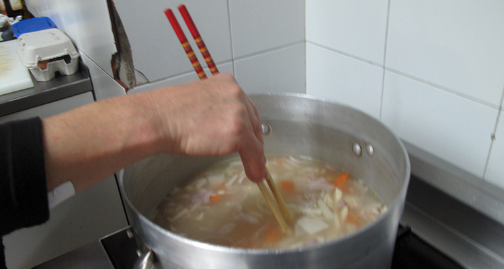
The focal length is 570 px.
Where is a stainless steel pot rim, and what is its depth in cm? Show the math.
Location: (288, 249)
Edges: (133, 227), (409, 165)
Size in pixels = √((409 - 133)² + (227 - 165)²) = 283 px
Actual size ≈ 32.0 cm
Distance from the camera = focal length × actual size / size in pixels = 570 × 32.0 / 283 = 64.5 cm
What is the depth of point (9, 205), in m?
0.640
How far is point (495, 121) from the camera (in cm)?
83.5
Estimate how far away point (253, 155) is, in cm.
76.4
